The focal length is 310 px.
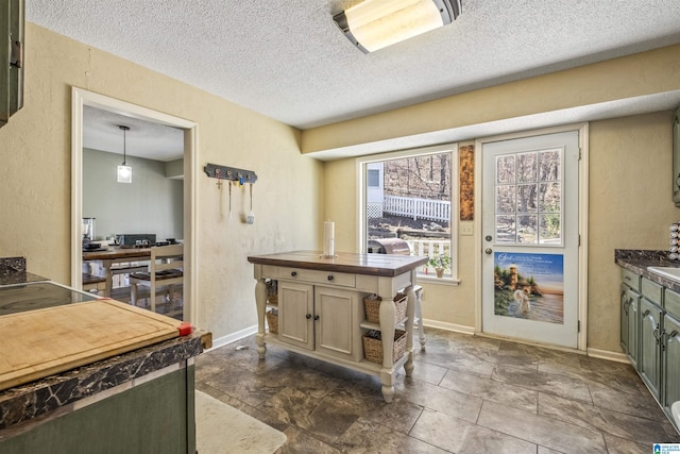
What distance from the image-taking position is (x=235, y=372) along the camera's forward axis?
2.49 m

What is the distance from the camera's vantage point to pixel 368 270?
208 cm

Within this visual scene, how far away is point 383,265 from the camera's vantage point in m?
2.16

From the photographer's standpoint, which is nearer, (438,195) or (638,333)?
(638,333)

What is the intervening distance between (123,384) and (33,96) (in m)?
2.24

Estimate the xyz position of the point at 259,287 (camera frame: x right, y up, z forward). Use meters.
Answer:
(-0.70, -0.53, 2.72)

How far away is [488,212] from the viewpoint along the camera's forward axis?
3211 millimetres

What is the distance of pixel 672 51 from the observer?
6.91 ft

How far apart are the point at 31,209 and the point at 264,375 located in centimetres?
190

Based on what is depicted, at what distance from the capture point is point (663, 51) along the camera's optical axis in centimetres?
213

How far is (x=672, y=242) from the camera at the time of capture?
234 centimetres

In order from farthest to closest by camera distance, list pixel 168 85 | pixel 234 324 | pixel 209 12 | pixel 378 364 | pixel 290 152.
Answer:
pixel 290 152, pixel 234 324, pixel 168 85, pixel 378 364, pixel 209 12

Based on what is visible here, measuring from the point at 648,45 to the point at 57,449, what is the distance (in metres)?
3.42

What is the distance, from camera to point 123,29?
198cm

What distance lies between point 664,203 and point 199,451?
3.68 meters

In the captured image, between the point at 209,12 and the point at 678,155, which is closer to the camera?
the point at 209,12

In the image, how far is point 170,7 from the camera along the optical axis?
1.79 meters

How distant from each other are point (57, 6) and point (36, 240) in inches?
54.4

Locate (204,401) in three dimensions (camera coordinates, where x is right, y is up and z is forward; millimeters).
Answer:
(-899, -1156, 2080)

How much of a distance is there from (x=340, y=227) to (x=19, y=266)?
3.05 m

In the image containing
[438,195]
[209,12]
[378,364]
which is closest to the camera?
[209,12]

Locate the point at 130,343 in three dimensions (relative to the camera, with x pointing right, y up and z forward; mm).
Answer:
(-471, -262, 703)

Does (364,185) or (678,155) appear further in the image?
(364,185)
